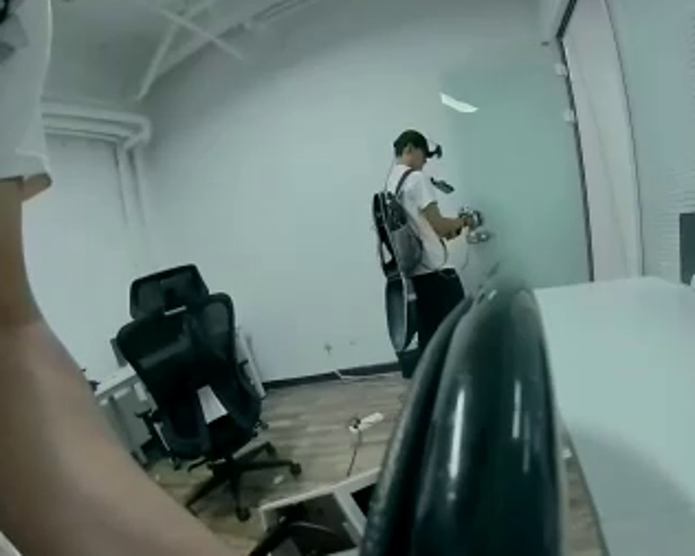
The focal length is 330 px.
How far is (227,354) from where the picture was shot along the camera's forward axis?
1622 millimetres

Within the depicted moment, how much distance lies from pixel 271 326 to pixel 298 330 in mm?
275

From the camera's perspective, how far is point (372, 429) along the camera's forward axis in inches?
76.45

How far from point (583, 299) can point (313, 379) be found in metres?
2.663

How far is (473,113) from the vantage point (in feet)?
7.599

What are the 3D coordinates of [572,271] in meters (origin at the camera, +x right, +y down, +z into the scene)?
(1.594, -0.131, 2.075)

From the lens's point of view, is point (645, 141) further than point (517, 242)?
No

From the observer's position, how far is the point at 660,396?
0.284 metres

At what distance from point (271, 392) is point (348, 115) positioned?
2.562m

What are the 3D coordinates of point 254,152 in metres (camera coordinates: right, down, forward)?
(-0.830, -1.082, 3.083)

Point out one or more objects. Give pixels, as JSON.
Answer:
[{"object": "standing person", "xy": [425, 227]}]

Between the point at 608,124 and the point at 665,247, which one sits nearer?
the point at 665,247

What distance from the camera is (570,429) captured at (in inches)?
11.78

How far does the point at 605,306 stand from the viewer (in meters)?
0.742

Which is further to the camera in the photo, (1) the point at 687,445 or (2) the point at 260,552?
(1) the point at 687,445

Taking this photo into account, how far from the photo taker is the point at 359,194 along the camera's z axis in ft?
9.017

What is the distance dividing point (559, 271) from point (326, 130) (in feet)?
6.964

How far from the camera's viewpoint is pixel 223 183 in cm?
323.2
